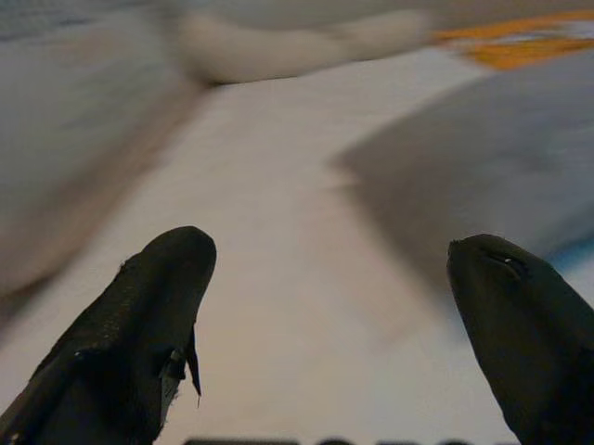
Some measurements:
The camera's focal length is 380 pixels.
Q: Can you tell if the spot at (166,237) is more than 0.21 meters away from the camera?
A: No.
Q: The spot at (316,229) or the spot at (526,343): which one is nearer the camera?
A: spot at (526,343)
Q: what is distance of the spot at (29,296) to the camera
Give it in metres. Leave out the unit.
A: 0.428
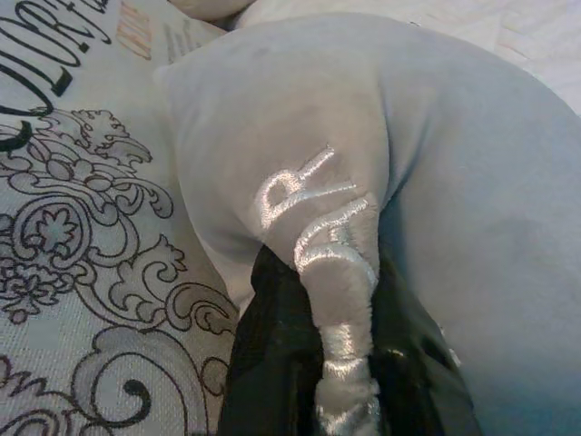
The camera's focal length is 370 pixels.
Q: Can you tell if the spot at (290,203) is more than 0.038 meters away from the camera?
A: Yes.
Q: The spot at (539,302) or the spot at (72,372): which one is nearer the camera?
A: spot at (539,302)
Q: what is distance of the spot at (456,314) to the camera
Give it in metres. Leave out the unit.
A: 0.092
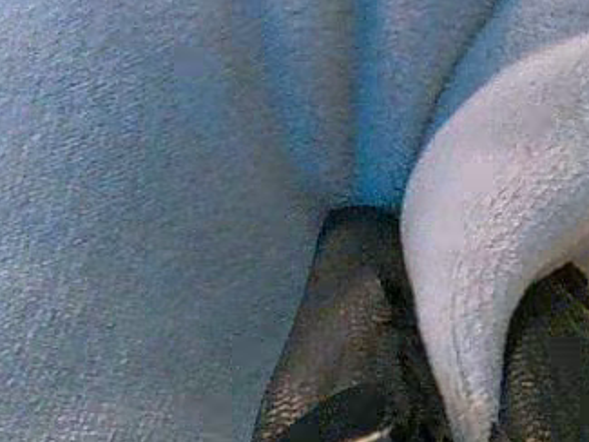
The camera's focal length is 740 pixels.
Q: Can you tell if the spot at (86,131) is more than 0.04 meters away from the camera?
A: Yes.
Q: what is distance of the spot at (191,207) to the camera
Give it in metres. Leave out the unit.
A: 0.084
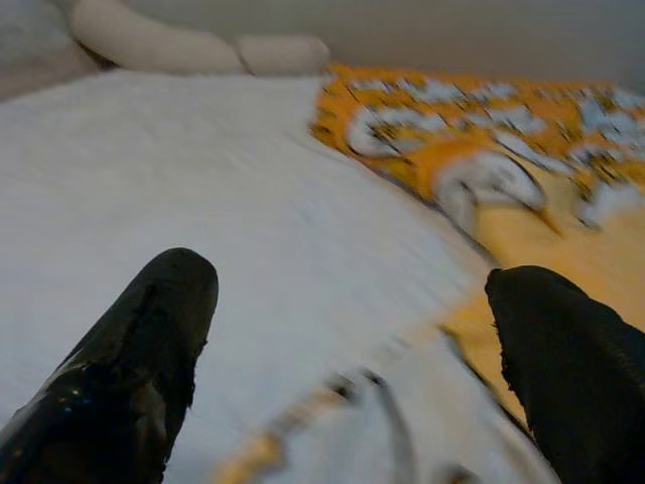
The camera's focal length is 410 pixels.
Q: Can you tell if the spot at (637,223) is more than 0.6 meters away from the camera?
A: No.
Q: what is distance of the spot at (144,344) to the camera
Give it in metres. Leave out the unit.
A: 0.065
